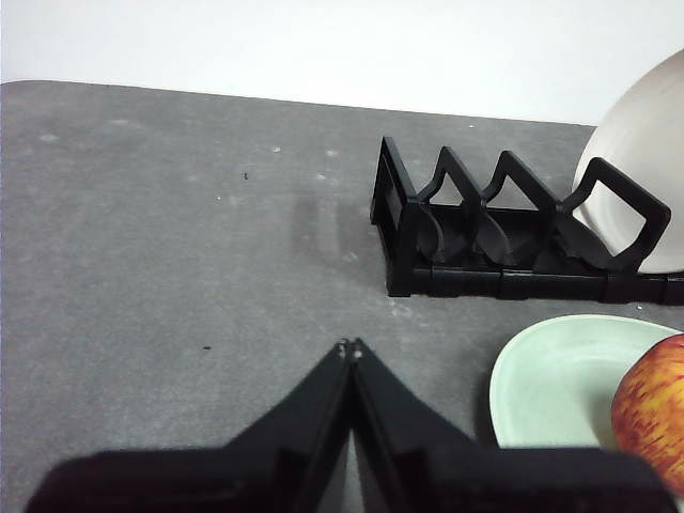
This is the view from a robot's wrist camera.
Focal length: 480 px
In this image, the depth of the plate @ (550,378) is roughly 28.6 cm.
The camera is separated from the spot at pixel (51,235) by 36.1 cm.
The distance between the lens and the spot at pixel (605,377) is 29.6 cm.
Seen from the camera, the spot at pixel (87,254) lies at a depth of 34.5 cm.
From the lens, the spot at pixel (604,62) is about 72.4 cm away.
